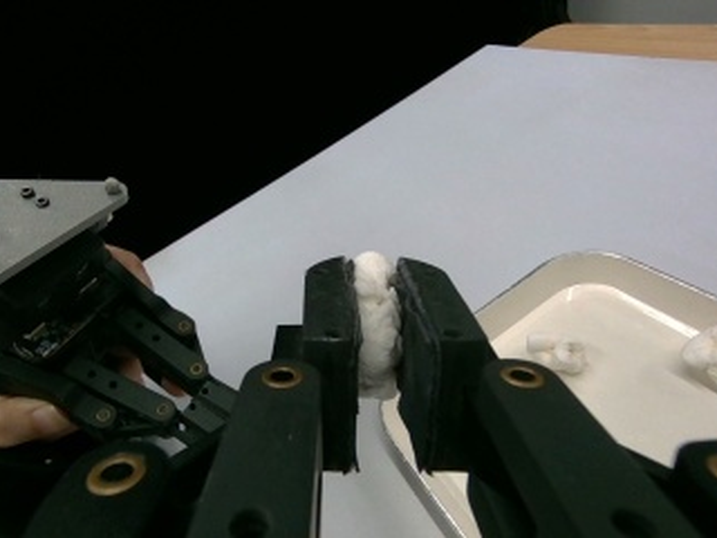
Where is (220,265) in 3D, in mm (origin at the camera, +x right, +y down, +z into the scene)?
(-126, -3, 439)

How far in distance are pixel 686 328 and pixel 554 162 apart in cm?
17.2

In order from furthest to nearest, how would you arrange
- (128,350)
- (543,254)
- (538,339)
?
(543,254)
(538,339)
(128,350)

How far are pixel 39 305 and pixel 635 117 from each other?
39.7 centimetres

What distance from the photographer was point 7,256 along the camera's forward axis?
0.154 meters

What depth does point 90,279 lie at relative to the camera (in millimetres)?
194

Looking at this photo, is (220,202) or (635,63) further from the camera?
(220,202)

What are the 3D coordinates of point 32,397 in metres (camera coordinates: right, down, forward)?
(-0.134, 0.053, 0.191)

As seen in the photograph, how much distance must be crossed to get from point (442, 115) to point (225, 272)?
26.5cm

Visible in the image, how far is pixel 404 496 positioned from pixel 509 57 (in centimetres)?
48.3

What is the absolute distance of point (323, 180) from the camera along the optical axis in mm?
490

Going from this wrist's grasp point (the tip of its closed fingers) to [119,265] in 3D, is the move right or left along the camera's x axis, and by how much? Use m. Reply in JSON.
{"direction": "left", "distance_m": 0.109}

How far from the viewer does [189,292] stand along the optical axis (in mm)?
424

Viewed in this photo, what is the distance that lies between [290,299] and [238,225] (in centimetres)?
15.9

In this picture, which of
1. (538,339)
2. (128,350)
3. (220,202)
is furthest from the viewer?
(220,202)

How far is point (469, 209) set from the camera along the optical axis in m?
0.363

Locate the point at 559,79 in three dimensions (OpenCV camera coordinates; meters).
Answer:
(0.183, -0.174, 0.457)

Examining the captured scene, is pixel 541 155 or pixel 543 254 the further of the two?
pixel 541 155

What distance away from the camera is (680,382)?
21.3 centimetres

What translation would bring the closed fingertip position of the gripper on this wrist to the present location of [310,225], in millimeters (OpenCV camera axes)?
(-45, -45, 321)

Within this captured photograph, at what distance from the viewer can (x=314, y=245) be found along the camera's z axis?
0.406 m

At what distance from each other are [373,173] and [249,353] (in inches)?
8.41

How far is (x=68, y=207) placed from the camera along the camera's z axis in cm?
16.5

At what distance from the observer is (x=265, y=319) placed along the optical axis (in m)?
0.357

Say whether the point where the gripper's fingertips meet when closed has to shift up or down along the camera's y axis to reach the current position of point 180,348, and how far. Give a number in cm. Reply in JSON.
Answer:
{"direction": "down", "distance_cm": 2.7}

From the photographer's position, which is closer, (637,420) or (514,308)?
(637,420)

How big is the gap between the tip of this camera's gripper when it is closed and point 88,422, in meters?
0.134
